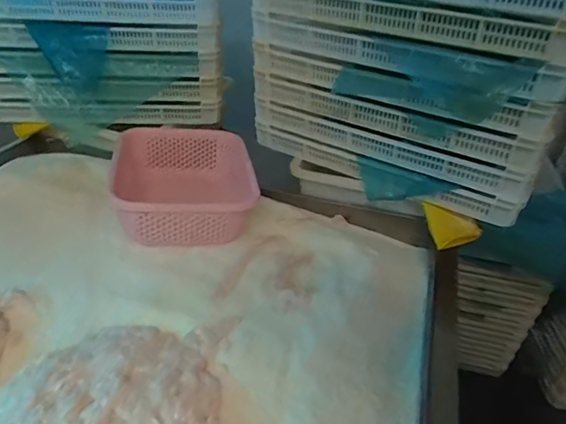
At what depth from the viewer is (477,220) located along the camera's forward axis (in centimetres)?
82.6

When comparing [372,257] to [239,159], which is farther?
[239,159]

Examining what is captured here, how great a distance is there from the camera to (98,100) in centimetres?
103.3

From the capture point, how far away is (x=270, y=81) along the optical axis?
36.21 inches

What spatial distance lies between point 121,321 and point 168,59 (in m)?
0.627

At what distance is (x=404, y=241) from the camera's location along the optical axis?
963mm

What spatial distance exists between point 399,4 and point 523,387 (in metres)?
1.653

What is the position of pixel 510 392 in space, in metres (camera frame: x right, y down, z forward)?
(0.899, 0.715, 1.730)

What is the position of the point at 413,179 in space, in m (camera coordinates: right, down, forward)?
(0.250, -0.062, 0.841)

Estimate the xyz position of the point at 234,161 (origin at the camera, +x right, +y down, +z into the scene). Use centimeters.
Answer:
(-10.6, -10.9, 95.0)

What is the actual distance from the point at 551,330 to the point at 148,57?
5.201 ft

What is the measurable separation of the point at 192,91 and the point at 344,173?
430mm

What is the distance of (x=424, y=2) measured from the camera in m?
0.670

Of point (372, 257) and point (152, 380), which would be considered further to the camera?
point (372, 257)

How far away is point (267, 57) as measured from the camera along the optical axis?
898 mm

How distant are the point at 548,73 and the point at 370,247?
41.0cm

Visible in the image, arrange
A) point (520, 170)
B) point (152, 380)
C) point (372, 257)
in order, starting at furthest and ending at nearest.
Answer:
point (372, 257) > point (520, 170) > point (152, 380)

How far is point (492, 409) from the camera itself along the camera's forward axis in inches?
67.37

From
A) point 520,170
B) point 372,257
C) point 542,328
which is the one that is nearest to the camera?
point 520,170

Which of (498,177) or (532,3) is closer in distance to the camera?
(532,3)

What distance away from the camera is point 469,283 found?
1440 millimetres

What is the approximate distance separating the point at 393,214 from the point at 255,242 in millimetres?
298

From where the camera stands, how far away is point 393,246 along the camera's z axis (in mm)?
930
